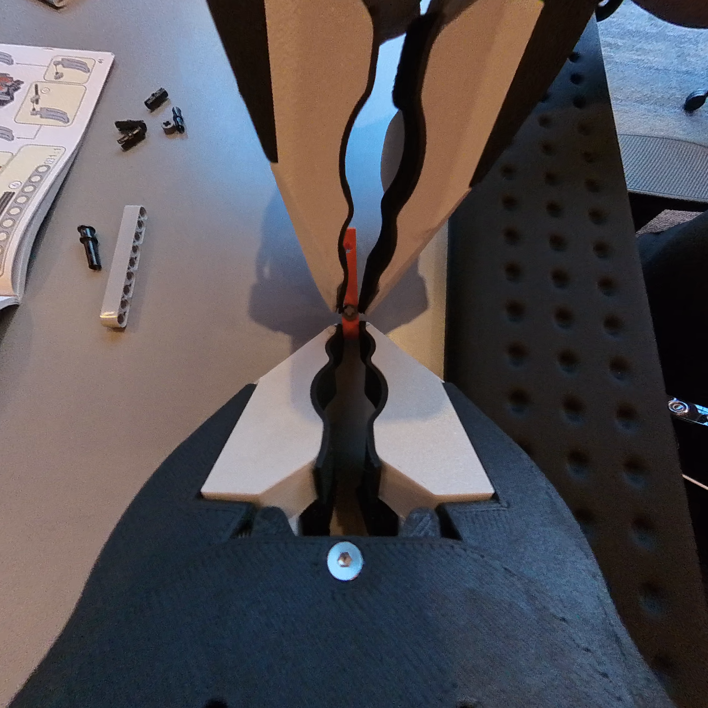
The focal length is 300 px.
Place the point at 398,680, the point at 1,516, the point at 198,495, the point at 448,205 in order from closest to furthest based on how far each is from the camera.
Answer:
the point at 398,680 → the point at 198,495 → the point at 448,205 → the point at 1,516

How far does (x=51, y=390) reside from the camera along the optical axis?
0.138m

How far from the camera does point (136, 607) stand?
4.5cm

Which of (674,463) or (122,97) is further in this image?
(122,97)

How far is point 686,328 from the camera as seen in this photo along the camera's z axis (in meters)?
0.191

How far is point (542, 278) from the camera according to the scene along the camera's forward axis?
0.485 feet

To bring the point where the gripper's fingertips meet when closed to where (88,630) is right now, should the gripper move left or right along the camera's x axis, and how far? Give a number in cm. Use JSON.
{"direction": "left", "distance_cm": 4.1}

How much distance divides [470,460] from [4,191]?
10.16 inches

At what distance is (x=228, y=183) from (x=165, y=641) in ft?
0.669

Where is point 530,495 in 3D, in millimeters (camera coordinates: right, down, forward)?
(38, 30, 64)

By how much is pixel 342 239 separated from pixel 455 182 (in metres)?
0.041

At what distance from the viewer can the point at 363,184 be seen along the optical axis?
0.184 metres

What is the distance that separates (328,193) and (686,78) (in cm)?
228.0

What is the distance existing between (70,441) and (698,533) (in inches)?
15.43

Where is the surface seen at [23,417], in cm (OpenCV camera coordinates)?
(-14.9, 2.9, 13.4)

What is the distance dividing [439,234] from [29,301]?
0.726 ft

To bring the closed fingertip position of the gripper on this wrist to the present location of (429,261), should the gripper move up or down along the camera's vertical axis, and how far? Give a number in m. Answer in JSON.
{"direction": "up", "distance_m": 0.039}

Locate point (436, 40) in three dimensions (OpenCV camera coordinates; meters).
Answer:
(0.020, -0.076, 0.072)

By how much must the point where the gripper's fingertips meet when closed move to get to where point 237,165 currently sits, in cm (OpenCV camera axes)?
(-7.1, -10.2, 3.0)

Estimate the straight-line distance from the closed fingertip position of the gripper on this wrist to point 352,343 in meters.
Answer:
0.009

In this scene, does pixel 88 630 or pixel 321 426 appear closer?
pixel 88 630

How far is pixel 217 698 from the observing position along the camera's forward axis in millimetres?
38

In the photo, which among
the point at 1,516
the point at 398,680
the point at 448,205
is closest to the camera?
the point at 398,680

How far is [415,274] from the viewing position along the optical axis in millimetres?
168

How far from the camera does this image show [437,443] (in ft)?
0.246

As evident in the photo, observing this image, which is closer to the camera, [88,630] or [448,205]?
[88,630]

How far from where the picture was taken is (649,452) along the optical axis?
0.125 meters
